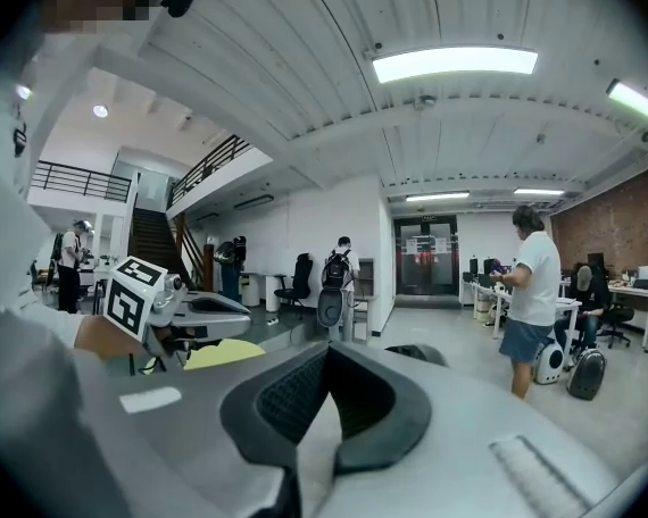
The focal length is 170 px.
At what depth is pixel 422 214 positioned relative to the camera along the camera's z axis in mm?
4117

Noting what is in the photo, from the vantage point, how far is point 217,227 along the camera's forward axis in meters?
4.996

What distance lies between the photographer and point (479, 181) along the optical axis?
7.921 ft

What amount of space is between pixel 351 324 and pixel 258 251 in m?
2.794

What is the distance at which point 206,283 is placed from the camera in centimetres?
287.8

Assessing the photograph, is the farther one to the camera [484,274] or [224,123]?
[484,274]

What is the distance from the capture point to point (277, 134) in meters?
1.840

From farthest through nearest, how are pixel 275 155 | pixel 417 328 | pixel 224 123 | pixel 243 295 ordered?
pixel 243 295, pixel 417 328, pixel 275 155, pixel 224 123

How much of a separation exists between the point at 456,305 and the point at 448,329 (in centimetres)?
190.0

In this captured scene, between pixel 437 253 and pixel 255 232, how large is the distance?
4941mm

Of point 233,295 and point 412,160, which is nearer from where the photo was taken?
point 412,160

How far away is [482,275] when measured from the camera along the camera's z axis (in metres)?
2.494

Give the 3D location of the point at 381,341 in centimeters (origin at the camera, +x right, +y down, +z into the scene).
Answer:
(88.7, 129.4, 245.2)

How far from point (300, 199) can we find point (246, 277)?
2001mm

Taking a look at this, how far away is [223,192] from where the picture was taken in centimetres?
298.6

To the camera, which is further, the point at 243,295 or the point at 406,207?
the point at 406,207

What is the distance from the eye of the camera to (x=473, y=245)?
373.6 centimetres

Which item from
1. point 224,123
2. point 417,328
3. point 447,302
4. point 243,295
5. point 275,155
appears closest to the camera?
point 224,123

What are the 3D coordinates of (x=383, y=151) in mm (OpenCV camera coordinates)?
(859, -1571, 2172)

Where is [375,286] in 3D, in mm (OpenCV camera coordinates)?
(798, 434, 2567)

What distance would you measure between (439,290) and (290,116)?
203.45 inches

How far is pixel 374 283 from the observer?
101.51 inches

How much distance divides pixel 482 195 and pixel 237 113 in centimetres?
470.0
